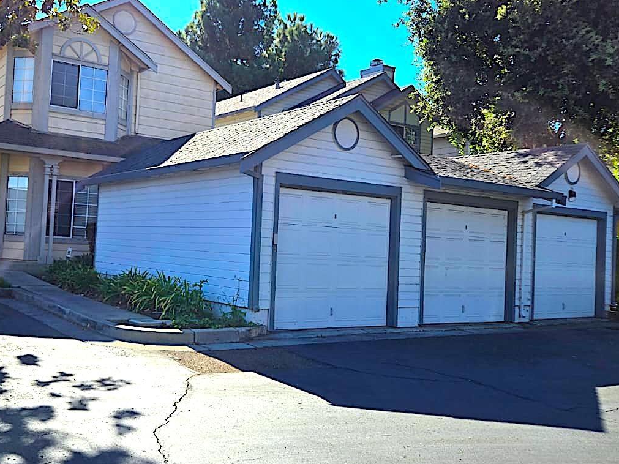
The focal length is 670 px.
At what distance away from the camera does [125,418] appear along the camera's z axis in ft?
18.8

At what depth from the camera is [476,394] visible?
25.5 ft

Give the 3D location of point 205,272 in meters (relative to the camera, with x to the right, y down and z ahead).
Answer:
(-1.90, 0.73, 12.04)

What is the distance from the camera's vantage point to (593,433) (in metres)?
6.43

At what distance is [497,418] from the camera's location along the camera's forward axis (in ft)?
22.1

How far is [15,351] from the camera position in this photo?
8.33m

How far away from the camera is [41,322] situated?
11.0 metres

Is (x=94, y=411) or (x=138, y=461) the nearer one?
(x=138, y=461)

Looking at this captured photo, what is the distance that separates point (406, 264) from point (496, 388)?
5054 mm

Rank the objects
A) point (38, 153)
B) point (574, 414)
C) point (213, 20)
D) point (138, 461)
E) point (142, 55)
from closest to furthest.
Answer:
point (138, 461) < point (574, 414) < point (38, 153) < point (142, 55) < point (213, 20)

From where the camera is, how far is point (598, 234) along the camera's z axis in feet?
58.5

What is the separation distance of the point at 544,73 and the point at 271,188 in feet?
45.5

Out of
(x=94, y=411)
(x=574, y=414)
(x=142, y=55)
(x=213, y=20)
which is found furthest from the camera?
(x=213, y=20)

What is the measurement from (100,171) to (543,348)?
11.7 metres

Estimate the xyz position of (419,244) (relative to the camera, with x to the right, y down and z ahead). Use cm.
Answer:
(213, 24, 1341)

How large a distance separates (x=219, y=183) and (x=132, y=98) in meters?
10.7

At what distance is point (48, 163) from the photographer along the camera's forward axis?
17400mm

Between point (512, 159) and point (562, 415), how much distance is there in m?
11.7

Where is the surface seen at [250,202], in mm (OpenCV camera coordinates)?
(-976, -485, 10861)

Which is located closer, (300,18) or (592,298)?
(592,298)

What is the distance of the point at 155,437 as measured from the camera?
529cm

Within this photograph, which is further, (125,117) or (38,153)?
(125,117)

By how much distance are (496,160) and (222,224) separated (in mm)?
9525
